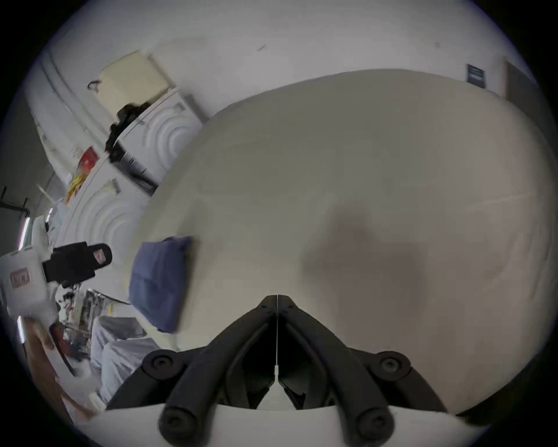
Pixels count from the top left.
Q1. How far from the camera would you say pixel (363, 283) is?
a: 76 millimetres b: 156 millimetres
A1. b

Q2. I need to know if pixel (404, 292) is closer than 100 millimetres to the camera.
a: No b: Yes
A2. a

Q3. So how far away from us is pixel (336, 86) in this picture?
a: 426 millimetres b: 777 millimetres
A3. a

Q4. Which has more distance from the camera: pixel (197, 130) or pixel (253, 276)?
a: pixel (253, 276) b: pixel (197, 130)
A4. b

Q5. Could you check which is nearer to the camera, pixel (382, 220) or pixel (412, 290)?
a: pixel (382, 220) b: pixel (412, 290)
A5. b

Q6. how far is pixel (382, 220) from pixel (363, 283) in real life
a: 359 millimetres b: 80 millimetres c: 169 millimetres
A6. b

